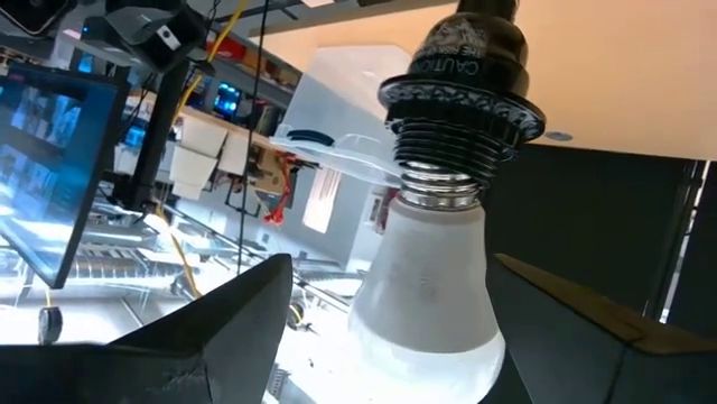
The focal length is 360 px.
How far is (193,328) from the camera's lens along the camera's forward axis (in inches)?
2.39

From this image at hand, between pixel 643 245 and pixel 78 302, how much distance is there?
4792mm

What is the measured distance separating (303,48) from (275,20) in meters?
0.089

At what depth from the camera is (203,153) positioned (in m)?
2.190

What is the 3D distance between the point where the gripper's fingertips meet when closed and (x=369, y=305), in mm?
32

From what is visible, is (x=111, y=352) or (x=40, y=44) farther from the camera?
(x=40, y=44)

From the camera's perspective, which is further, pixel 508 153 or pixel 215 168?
pixel 215 168

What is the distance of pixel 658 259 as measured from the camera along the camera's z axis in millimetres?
956

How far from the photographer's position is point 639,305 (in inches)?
37.49

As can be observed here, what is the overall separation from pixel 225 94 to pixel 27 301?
8.652 feet

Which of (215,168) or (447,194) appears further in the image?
(215,168)

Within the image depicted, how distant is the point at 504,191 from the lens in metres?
1.188

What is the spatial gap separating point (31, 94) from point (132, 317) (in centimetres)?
375.4

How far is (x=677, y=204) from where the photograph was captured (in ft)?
3.156

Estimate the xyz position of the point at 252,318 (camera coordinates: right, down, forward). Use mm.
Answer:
(-22, 23, 74)

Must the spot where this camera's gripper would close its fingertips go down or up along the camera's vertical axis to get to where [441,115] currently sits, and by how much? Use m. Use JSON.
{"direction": "up", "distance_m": 0.046}

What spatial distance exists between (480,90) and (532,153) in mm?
1197

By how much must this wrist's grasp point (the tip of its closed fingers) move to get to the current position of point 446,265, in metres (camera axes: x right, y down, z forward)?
(0.020, 0.002, 0.020)

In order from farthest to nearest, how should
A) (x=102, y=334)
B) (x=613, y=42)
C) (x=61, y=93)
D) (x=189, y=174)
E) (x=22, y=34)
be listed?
1. (x=102, y=334)
2. (x=189, y=174)
3. (x=61, y=93)
4. (x=613, y=42)
5. (x=22, y=34)

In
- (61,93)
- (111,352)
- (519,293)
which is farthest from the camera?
(61,93)

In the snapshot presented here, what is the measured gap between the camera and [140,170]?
2.774 ft

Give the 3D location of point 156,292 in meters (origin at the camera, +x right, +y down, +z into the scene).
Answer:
(-2.513, 1.060, 4.418)

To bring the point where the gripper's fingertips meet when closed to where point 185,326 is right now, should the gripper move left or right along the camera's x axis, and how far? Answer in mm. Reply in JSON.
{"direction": "left", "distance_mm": 40}

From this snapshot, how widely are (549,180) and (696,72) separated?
555 mm

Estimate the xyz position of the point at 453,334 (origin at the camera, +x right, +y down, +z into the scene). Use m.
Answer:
(0.031, 0.044, 0.124)

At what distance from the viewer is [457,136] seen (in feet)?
0.364

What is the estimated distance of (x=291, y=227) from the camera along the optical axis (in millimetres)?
5987
